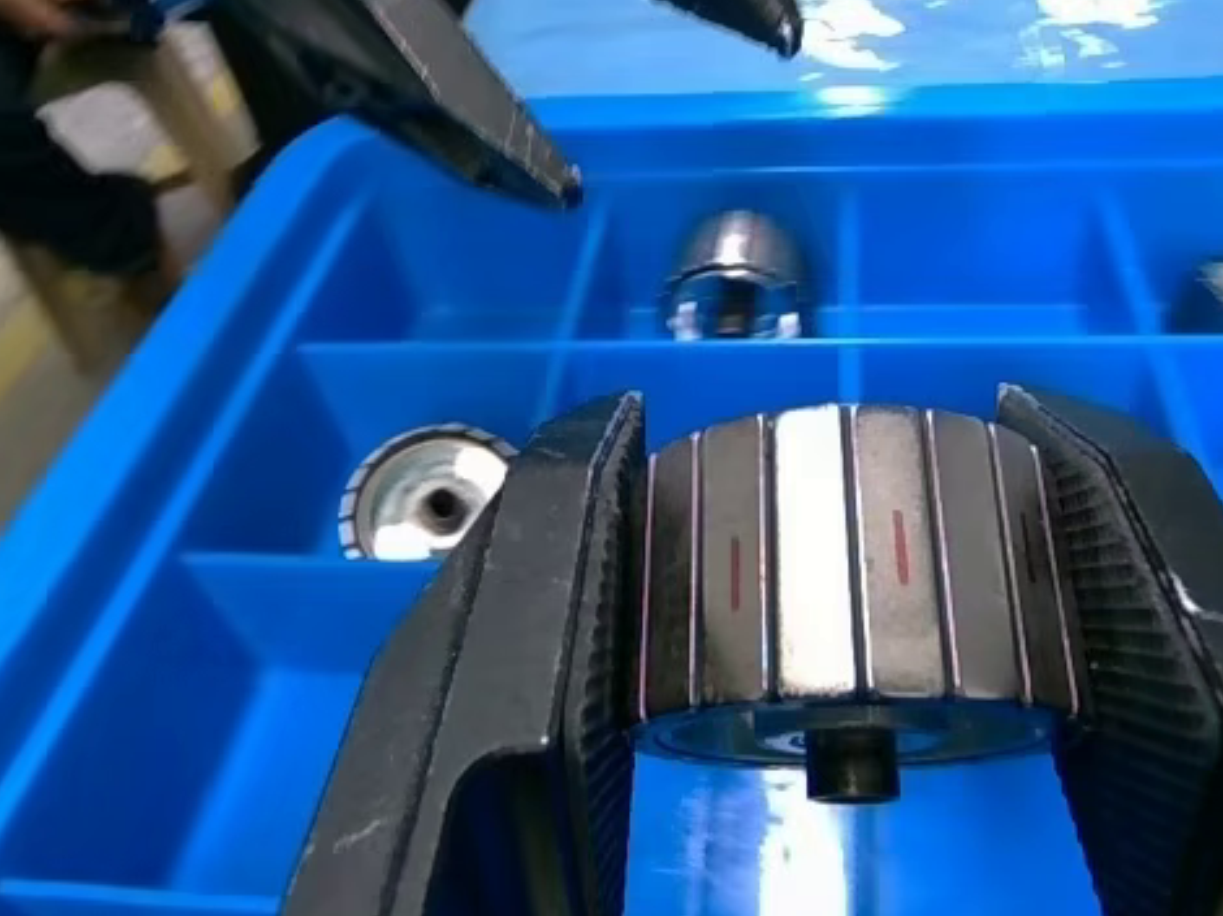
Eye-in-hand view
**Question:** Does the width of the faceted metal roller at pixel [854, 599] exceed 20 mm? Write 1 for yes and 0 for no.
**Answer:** 1

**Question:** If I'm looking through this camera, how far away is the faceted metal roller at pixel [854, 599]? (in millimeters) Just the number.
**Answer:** 70

